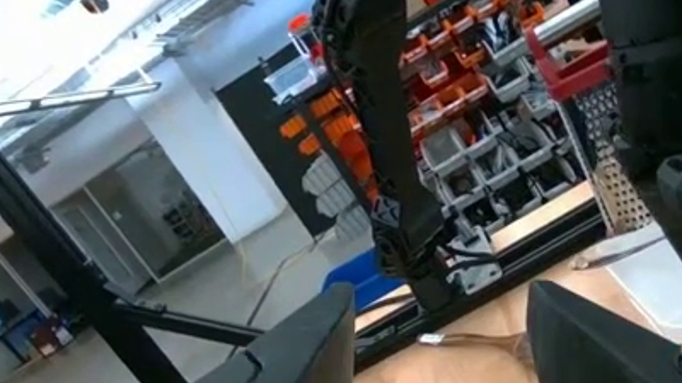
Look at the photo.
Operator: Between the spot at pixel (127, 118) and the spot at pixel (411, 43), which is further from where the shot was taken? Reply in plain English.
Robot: The spot at pixel (127, 118).
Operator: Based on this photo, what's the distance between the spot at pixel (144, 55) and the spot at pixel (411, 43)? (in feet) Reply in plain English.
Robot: That's roughly 11.5 feet.
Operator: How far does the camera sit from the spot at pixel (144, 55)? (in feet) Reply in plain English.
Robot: It's about 16.6 feet away.
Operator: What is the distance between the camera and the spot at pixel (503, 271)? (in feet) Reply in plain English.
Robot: The camera is 2.1 feet from the spot at pixel (503, 271).
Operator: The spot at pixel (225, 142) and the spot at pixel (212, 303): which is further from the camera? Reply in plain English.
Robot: The spot at pixel (225, 142) is deeper.
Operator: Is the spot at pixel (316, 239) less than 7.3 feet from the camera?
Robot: No.
